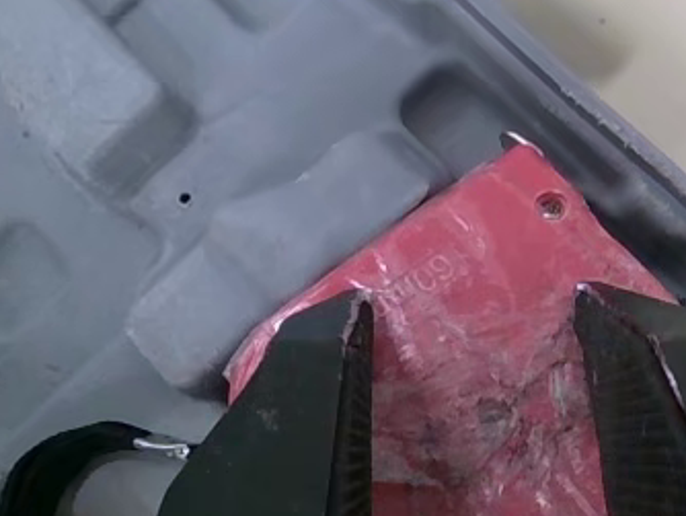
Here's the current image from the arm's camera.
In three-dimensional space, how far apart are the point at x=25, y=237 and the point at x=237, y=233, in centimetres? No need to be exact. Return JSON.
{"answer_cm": 4}
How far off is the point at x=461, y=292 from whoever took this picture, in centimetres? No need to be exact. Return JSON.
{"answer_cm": 10}
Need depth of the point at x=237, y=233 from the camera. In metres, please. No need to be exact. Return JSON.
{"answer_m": 0.11}
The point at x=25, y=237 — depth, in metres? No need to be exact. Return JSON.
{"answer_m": 0.13}
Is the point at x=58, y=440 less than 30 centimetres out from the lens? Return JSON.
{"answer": true}
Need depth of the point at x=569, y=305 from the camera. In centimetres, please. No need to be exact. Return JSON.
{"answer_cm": 10}
